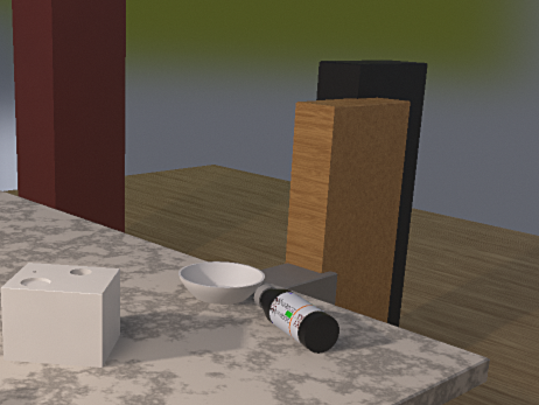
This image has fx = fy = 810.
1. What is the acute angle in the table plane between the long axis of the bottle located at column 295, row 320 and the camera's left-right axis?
approx. 62°
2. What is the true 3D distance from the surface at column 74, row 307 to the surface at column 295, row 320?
approx. 24.5 centimeters
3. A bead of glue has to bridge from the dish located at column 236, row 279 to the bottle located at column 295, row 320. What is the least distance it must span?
approx. 2.0 centimeters
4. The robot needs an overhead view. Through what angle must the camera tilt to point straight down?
approx. 78°
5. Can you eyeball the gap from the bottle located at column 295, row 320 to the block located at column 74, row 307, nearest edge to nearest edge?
approx. 17.2 centimeters
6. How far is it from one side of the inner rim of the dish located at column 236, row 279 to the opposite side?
approx. 10.7 centimeters
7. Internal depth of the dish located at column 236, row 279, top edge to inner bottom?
approx. 2.7 centimeters
